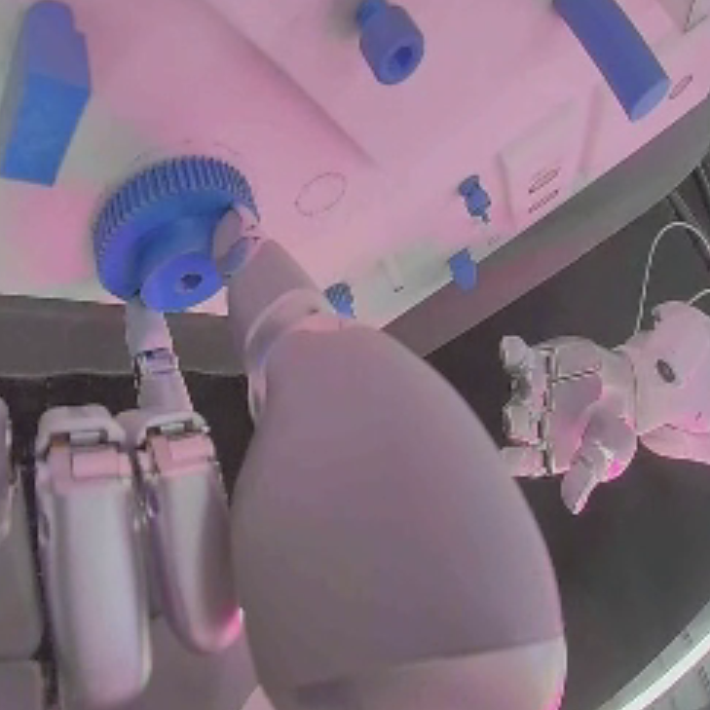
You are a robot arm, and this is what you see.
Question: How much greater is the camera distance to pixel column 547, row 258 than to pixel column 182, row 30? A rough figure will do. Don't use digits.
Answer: nineteen inches

